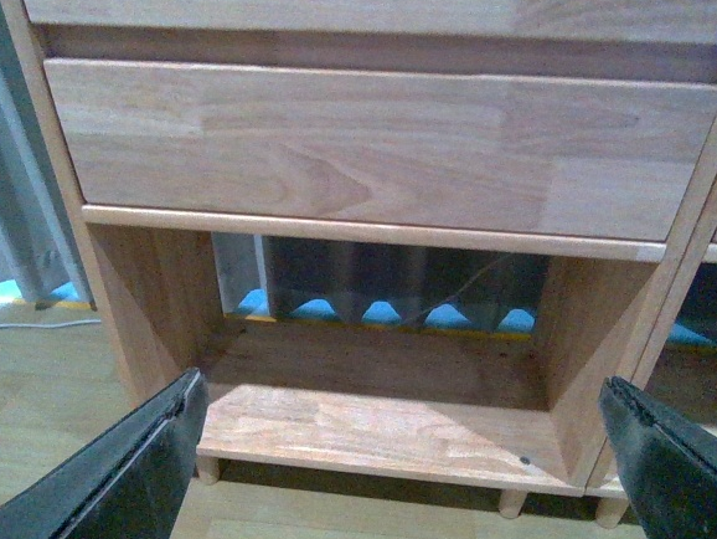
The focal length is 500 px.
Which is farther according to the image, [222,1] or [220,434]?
[220,434]

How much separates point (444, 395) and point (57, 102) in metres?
0.626

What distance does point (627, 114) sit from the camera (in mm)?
381

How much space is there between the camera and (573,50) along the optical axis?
364mm

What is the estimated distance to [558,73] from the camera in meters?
0.374

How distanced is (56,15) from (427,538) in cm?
72.8

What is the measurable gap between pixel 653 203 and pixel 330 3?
0.306 m

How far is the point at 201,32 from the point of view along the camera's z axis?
0.395 metres

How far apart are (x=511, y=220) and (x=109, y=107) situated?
0.363 meters

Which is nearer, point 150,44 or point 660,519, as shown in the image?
point 660,519

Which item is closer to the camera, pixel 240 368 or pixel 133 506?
pixel 133 506

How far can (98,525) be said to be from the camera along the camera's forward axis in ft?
0.216

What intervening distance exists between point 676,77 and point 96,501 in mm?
440

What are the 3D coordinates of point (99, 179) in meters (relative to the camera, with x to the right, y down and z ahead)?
(-0.244, -0.085, 0.467)

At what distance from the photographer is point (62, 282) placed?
3.705 feet

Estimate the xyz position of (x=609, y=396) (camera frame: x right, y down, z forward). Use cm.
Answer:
(5.1, 2.6, 10.0)

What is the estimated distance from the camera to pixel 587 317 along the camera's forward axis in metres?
0.599

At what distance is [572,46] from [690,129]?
0.116 m

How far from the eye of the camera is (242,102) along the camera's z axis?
0.412 metres

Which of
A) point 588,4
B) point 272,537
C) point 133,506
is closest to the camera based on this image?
point 133,506

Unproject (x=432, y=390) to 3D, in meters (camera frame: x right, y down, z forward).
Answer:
(0.118, 0.193, 0.785)

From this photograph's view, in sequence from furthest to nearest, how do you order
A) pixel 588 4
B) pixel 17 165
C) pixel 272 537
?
pixel 17 165 → pixel 272 537 → pixel 588 4

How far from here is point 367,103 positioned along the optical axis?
39.9 centimetres
